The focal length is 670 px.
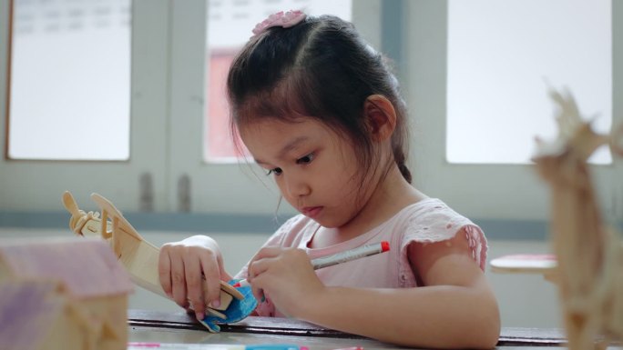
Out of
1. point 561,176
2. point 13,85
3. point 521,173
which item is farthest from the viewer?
point 13,85

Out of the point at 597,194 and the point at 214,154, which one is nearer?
the point at 597,194

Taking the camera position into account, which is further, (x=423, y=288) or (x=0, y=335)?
(x=423, y=288)

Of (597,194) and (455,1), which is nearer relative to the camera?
(597,194)

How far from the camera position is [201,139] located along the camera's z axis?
4.84ft

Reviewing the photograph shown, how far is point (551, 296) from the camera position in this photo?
1306 mm

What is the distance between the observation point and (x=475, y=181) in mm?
1361

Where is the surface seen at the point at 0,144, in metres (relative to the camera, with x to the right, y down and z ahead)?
(-0.74, -0.07, 1.59)

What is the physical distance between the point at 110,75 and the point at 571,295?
1.44 meters

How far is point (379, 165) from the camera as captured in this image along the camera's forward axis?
81 cm

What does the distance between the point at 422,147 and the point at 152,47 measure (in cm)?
64

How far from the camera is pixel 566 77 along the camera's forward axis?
1.34m

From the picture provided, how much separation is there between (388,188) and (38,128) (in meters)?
1.08

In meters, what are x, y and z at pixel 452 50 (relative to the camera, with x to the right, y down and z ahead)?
(0.29, -0.26, 1.38)

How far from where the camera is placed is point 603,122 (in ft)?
4.38

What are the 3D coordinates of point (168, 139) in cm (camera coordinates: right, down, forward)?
(-32, -8, 149)

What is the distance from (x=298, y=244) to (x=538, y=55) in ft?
2.34

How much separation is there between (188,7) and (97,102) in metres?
0.31

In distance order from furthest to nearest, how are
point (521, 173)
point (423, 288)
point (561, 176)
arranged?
point (521, 173)
point (423, 288)
point (561, 176)

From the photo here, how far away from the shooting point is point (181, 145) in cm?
148

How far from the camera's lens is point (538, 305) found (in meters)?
1.31

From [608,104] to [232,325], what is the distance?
3.31 feet

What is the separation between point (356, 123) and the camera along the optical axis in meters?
0.76
